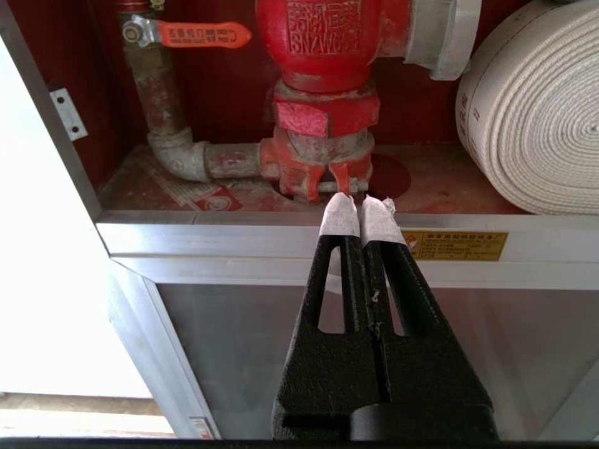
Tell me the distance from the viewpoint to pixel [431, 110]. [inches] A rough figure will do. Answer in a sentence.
Pixel [431, 110] lies at roughly 17 inches from the camera.
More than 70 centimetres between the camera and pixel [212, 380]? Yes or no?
no
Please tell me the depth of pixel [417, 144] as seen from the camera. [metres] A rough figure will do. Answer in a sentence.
Seen from the camera, pixel [417, 144] lies at a depth of 0.46 metres.
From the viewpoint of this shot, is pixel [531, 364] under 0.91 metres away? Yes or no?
yes
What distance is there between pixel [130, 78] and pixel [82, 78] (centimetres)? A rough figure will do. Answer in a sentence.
Between pixel [130, 78] and pixel [82, 78], the distance is 7 centimetres.
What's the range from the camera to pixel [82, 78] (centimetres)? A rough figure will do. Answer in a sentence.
The distance from the camera to pixel [82, 78] is 37 centimetres.
